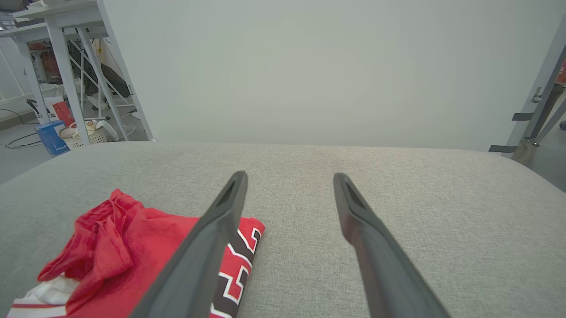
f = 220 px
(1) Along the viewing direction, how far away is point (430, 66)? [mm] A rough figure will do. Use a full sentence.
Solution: Measured from the camera, point (430, 66) is 479 millimetres away.
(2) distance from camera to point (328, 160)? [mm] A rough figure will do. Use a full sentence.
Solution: Point (328, 160) has a depth from the camera of 376 millimetres.
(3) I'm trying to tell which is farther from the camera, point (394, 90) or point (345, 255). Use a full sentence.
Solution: Ranking point (394, 90) and point (345, 255) by depth, the farther comes out as point (394, 90).
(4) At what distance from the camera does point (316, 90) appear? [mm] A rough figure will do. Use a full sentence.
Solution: Along the camera's viewing axis, point (316, 90) is 567 millimetres out.
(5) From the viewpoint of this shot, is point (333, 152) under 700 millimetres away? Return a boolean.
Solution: true
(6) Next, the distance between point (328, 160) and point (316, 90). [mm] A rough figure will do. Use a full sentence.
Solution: Going straight from point (328, 160) to point (316, 90) covers 264 millimetres.
